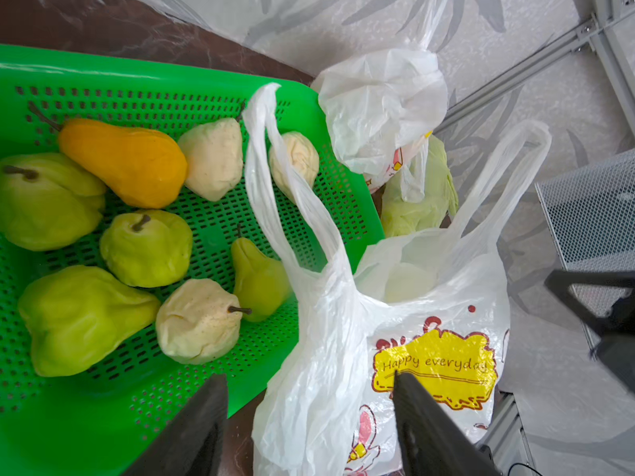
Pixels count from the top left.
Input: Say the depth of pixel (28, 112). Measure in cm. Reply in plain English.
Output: The depth of pixel (28, 112) is 18.4 cm.
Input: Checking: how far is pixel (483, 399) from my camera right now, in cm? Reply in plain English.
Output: The depth of pixel (483, 399) is 21.9 cm.
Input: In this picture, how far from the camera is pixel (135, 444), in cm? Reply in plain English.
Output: Pixel (135, 444) sits 16.9 cm from the camera.
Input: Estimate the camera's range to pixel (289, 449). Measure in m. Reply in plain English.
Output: Looking through the camera, pixel (289, 449) is about 0.159 m away.
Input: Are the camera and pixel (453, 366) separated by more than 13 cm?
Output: Yep.
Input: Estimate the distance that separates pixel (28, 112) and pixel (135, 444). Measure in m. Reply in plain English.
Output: As the crow flies, pixel (28, 112) to pixel (135, 444) is 0.227 m.
